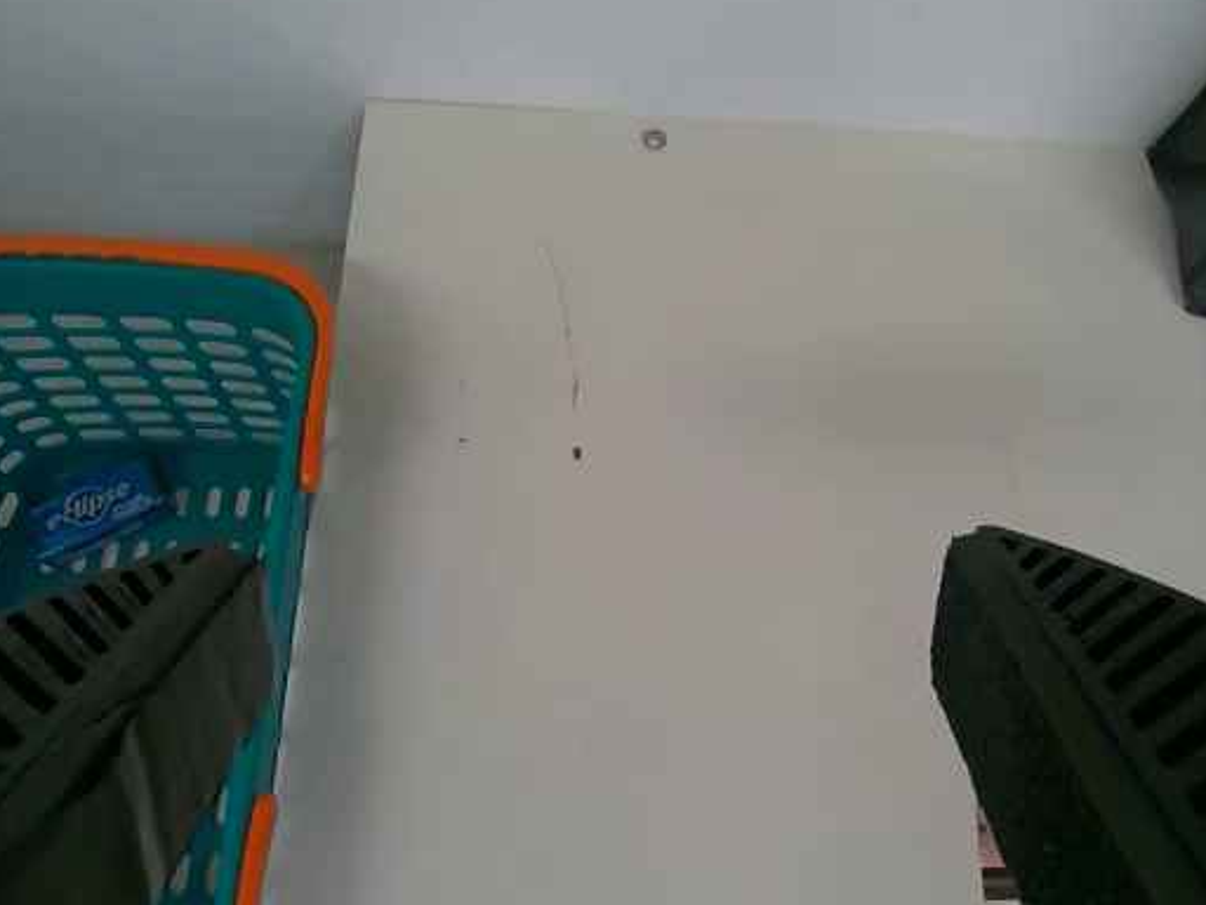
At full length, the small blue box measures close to 8.0 cm.
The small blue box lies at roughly 55.3 cm from the camera.
